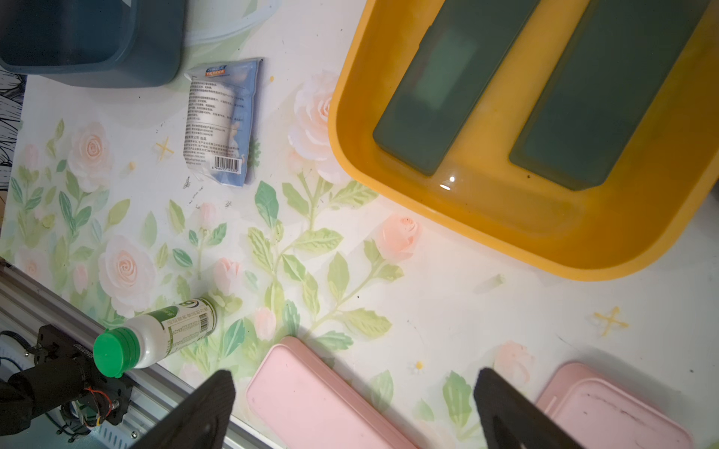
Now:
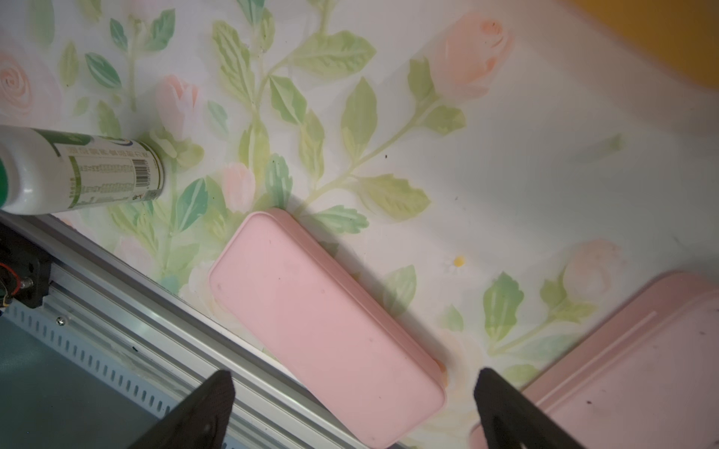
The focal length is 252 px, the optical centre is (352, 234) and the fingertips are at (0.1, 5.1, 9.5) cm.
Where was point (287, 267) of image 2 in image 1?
[298, 382]
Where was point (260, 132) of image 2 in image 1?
[278, 287]
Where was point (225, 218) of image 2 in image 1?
[256, 345]
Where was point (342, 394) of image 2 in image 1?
out of view
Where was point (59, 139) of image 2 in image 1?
[163, 317]
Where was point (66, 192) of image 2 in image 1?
[164, 350]
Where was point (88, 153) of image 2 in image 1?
[177, 321]
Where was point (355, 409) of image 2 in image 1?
out of view
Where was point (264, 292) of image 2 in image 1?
[284, 402]
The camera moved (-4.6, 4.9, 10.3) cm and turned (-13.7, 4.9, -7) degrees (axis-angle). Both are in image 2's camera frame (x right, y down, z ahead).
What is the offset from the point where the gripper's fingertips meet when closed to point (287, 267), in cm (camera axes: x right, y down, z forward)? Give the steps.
Same point in image 1: (298, 382)
Lens distortion: small, but non-square pixels can throw off triangulation
Estimated depth ≈ 18.5 cm
Right of the camera = (x - centre x) · depth / focal length = (287 - 352) · 18.5 / 252 = -4.8 cm
Down from the camera = (y - centre y) · depth / focal length = (267 - 234) · 18.5 / 252 = 2.4 cm
Offset = (right, down, depth) - fingertips = (-4.8, 2.4, 18.5) - (0.1, 5.1, 9.5) = (-4.9, -2.7, 9.0) cm
If I closed now, would that point be between the fingertips? no
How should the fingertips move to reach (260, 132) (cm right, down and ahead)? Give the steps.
Same point in image 1: (278, 287)
Lens distortion: small, but non-square pixels can throw off triangulation
Estimated depth ≈ 19.8 cm
Right of the camera ≈ -7.3 cm
Down from the camera ≈ -7.5 cm
Offset = (right, down, depth) - fingertips = (-7.3, -7.5, 19.8) - (0.1, 5.1, 9.5) = (-7.4, -12.6, 10.3) cm
If I closed now, would that point be between the fingertips? no
